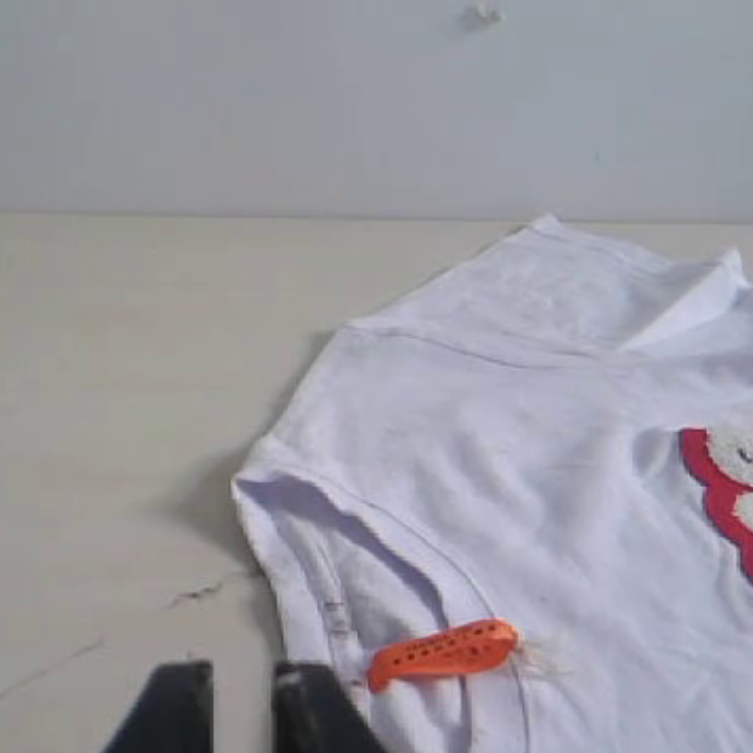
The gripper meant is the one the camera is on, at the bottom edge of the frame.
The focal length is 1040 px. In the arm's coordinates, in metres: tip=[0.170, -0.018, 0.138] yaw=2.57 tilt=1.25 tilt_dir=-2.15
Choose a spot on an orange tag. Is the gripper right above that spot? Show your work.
Orange tag: at (438, 654)
Spot straight below the gripper: below the image
Error right in the image ≈ 0.067 m
Error up in the image ≈ 0.155 m
Image right, in the arm's axes = (cos(yaw), sin(yaw)) = (cos(2.57), sin(2.57)) = (-0.841, 0.541)
Image up, in the arm's axes = (-sin(yaw), cos(yaw)) = (-0.541, -0.841)
Move = error right × image right + error up × image up = 0.067 × (-0.841, 0.541) + 0.155 × (-0.541, -0.841) = (-0.140, -0.094) m
Goal = tip + move = (0.170, -0.018) + (-0.140, -0.094) = (0.030, -0.112) m
Distance to move = √((-0.140)² + (-0.094)²) = 0.169 m
Lined up (within 0.02 m)? 0.169 ≥ 0.02, so no
